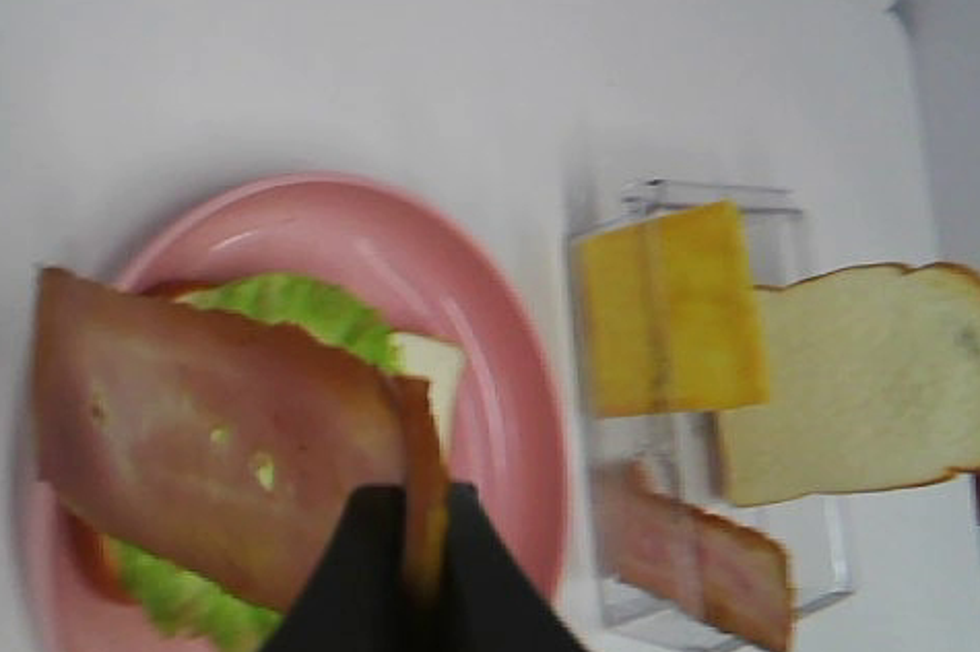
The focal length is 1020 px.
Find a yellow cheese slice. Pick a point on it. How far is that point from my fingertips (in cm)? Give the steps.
Where the fingertips would meet: pixel (402, 556), depth ≈ 12.1 cm
Yellow cheese slice: pixel (675, 343), depth ≈ 41.5 cm
Forward = object depth - fingertip depth = 41.5 - 12.1 = 29.4 cm
Right of the fingertips ≈ 11.1 cm
Down from the fingertips ≈ -1.0 cm
Total distance = sqrt(forward^2 + right^2 + down^2) = sqrt(29.4^2 + 11.1^2 + (-1.0)^2) = 31.4 cm
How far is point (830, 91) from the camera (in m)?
0.656
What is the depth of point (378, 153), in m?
0.398
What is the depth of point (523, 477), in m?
0.398
